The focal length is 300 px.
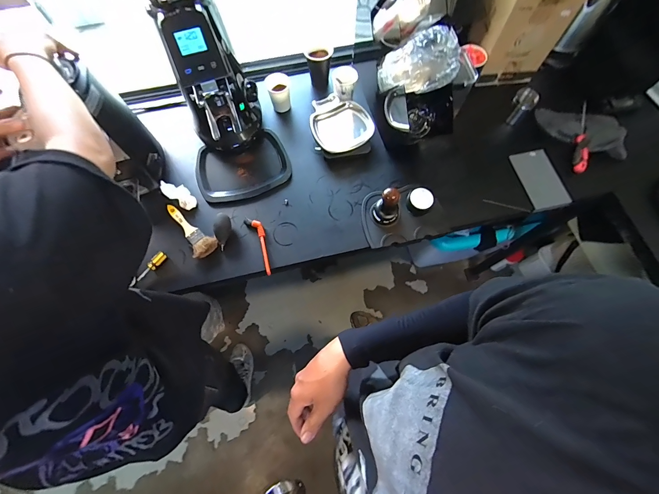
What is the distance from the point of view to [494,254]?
5.135 feet

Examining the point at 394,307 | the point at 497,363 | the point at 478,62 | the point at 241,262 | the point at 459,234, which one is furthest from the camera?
the point at 394,307

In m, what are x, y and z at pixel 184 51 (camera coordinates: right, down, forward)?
(-0.275, -0.373, 0.572)

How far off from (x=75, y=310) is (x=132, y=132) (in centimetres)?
54.7

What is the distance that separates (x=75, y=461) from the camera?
18.85 inches

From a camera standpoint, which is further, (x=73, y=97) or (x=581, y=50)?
(x=581, y=50)

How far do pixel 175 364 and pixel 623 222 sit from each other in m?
1.15

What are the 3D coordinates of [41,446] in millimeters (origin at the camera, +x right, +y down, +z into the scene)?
(-313, 216, 326)

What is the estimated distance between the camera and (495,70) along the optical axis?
84.4 cm

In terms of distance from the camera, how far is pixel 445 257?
160.4cm

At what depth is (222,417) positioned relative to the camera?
4.657 ft

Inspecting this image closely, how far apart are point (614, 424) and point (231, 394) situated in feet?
3.98

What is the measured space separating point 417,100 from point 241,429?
59.68 inches

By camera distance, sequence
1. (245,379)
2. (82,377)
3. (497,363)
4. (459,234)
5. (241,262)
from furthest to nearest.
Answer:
(245,379) > (459,234) > (241,262) > (82,377) > (497,363)

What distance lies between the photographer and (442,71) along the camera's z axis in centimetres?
64.2

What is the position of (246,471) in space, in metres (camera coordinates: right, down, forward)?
(-0.373, 1.007, 1.349)

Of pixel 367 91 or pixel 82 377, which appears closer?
pixel 82 377

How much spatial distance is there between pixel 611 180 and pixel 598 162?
0.06m

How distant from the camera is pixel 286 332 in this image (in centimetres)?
157.0

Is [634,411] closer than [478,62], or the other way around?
[634,411]

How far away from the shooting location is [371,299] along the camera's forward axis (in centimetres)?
163.6

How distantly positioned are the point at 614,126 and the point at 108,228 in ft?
3.78

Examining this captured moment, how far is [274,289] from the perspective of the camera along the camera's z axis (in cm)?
164.4
